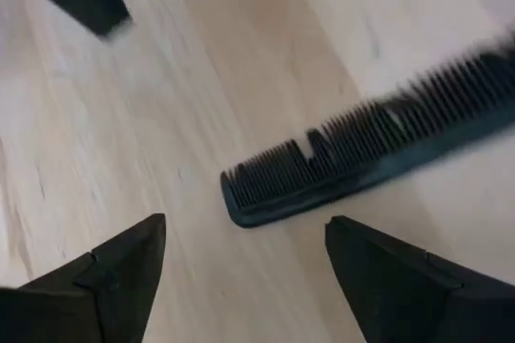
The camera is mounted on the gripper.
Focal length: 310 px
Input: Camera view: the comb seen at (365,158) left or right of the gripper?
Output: right
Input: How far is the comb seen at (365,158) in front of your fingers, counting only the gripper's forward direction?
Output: about 1.2 cm
